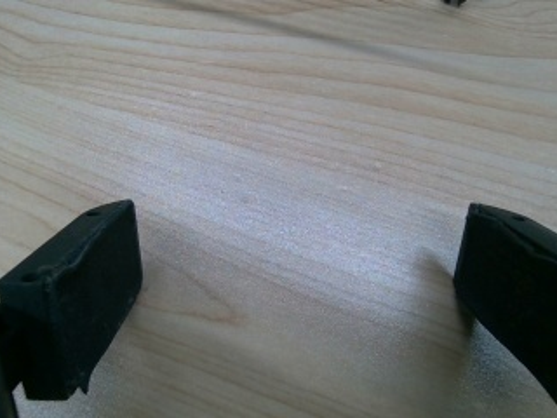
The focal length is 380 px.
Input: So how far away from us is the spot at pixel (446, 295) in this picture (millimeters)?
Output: 100 mm or so.
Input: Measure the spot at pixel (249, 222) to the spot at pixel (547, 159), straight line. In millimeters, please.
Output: They're about 95 mm apart.
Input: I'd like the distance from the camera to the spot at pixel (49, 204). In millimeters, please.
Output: Roughly 108 mm.
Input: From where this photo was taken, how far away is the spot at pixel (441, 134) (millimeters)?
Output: Roughly 124 mm from the viewpoint.
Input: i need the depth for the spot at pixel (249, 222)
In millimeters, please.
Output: Close to 108 mm.
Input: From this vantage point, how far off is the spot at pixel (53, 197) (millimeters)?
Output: Somewhere near 109 mm.
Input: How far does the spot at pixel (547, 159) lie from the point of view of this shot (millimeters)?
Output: That's 121 mm.
